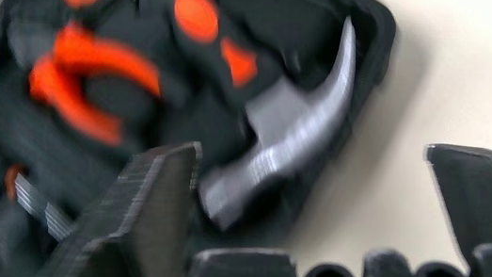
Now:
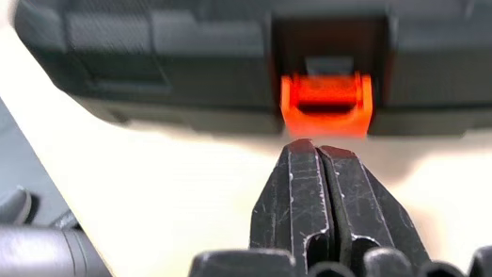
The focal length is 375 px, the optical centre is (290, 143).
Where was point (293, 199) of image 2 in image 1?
moved
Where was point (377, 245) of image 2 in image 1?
on the gripper
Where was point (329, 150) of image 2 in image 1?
moved
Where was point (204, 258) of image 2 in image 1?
on the gripper
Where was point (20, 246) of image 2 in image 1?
out of view
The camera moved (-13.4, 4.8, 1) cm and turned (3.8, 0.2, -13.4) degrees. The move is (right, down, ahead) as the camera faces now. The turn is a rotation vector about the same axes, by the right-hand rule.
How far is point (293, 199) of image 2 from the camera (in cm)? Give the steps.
In image 1: it moved, so can't triangulate
Depth ≈ 6.9 cm
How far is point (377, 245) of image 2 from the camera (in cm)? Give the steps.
In image 1: it moves with the camera, so can't triangulate
Depth ≈ 6.0 cm
